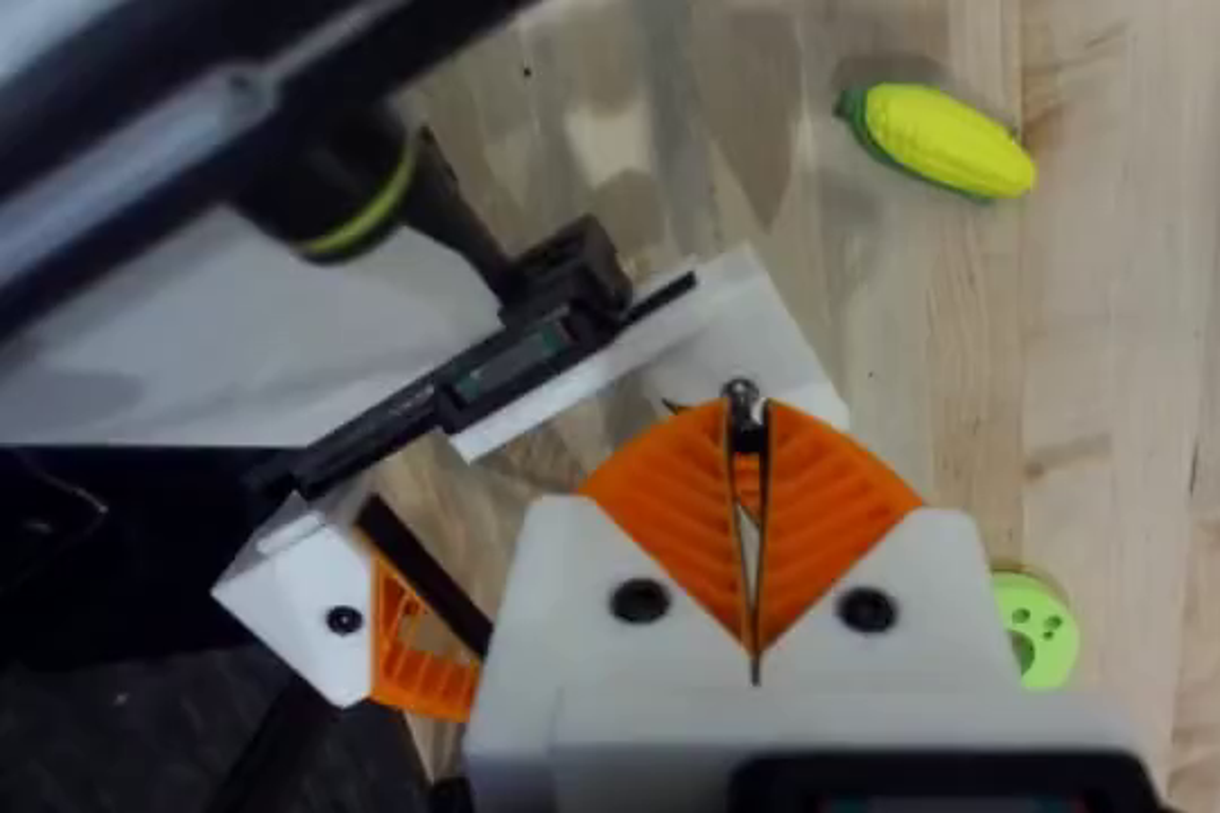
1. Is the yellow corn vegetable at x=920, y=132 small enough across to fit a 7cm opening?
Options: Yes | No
Yes
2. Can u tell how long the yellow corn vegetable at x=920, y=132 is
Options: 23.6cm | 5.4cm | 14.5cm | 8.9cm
8.9cm
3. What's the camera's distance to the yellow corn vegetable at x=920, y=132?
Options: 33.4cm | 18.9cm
33.4cm
